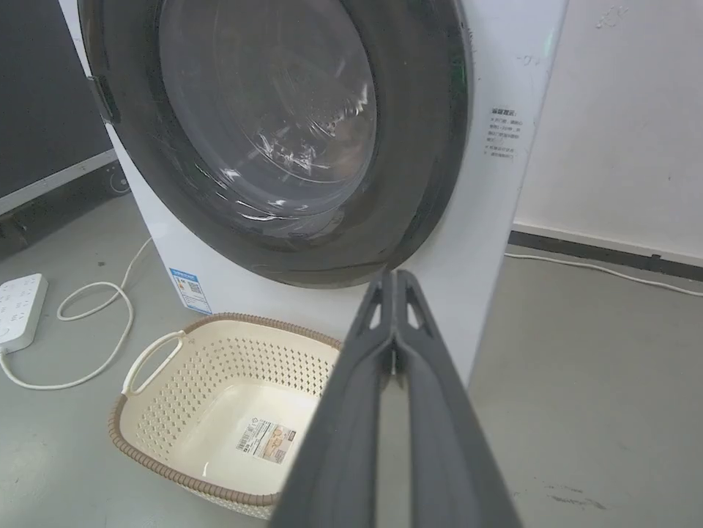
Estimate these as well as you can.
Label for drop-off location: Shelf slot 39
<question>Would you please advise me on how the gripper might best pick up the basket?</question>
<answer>Grasp the basket gently by its handle or rim and lift it slowly so that it stays level.</answer>
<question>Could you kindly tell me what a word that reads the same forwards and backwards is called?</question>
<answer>A word that reads the same forwards and backwards is called a palindrome.</answer>
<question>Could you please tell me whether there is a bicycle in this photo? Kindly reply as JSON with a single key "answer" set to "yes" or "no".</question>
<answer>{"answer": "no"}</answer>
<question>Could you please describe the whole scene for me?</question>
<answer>A white front-loading machine with a dark round door stands on a grey floor, with a cream perforated basket in front of it. A white power strip with a cord lies on the floor to the left. The dark gripper of the robot or hand-held tool reaches in from the bottom of the view.</answer>
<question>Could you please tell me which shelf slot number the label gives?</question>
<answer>The label gives shelf slot number 39.</answer>
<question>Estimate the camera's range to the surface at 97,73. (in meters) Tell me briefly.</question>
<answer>It's 0.522 m away.</answer>
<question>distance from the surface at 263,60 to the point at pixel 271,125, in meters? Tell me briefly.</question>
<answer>Straight line: 0.079 m.</answer>
